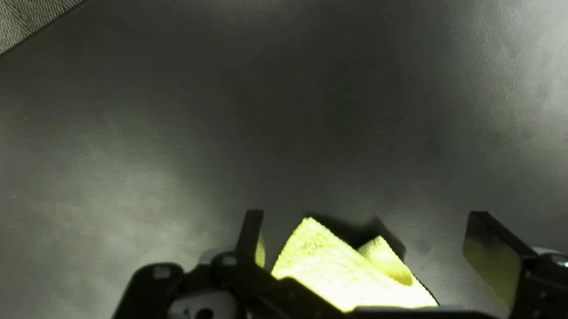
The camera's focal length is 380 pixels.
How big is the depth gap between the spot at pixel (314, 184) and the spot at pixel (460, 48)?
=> 3.2 centimeters
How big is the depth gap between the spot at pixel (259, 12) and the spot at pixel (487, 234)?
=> 4.8 centimeters
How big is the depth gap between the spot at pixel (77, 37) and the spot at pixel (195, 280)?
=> 9.1 centimeters
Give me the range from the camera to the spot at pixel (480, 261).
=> 14.5 centimeters
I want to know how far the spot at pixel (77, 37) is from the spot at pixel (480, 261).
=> 22.0 centimeters
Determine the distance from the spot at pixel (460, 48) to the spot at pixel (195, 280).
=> 15.8 centimeters
